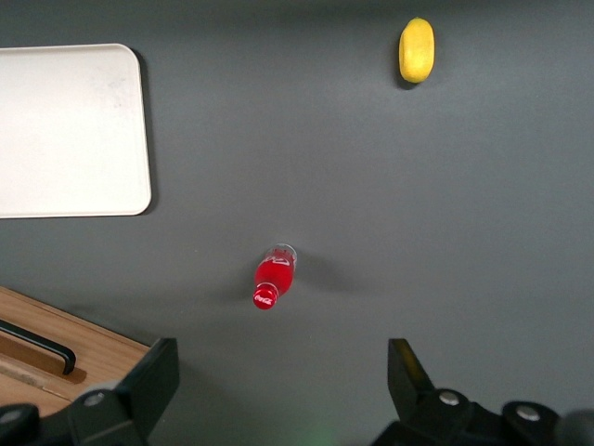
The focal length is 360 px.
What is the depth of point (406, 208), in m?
0.590
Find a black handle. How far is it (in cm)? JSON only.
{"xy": [6, 327], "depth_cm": 52.1}
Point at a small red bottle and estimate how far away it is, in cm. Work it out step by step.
Location: (273, 279)
Edges: (255, 273), (292, 280)
Span in the image = sqrt((292 - 255)**2 + (280 - 273)**2) = 38 px
Physical span ~ 5.1 cm
Depth = focal length * physical span / span in the image = 360 * 5.1 / 38 = 48.3 cm
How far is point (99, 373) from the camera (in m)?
0.540
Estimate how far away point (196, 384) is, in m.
0.651
